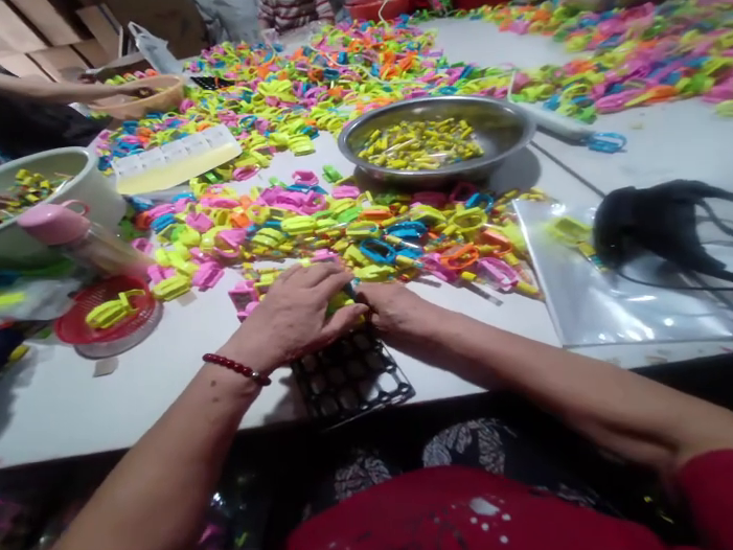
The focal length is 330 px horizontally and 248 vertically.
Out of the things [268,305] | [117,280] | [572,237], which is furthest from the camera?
[117,280]

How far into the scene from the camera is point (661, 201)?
41.0 cm

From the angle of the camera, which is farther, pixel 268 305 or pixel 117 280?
pixel 117 280

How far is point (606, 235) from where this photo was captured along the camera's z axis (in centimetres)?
43.5

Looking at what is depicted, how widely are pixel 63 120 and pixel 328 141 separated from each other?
3.915 feet

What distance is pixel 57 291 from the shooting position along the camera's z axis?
1.699 feet

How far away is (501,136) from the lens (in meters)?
0.630

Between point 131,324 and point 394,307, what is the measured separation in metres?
0.413

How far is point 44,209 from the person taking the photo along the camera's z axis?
16.47 inches

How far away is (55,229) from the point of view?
16.43 inches

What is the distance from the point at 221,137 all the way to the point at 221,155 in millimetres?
87

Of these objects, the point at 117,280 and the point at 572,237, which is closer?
the point at 572,237

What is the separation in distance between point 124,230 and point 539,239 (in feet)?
2.431

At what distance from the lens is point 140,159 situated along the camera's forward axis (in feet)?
2.460

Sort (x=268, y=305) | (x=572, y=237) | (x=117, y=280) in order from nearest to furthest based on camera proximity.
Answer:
(x=268, y=305) < (x=572, y=237) < (x=117, y=280)

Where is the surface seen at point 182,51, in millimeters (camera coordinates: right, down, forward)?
(-1429, -2294, 2138)

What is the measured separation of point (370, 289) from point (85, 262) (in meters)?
0.472

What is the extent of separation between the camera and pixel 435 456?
1.531 ft

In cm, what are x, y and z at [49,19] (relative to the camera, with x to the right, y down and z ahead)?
(-314.5, -333.4, 257.3)

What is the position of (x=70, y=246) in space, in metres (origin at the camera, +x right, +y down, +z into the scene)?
(-0.430, -0.056, 0.451)

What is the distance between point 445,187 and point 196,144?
0.645 m

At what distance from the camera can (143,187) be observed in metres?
0.735
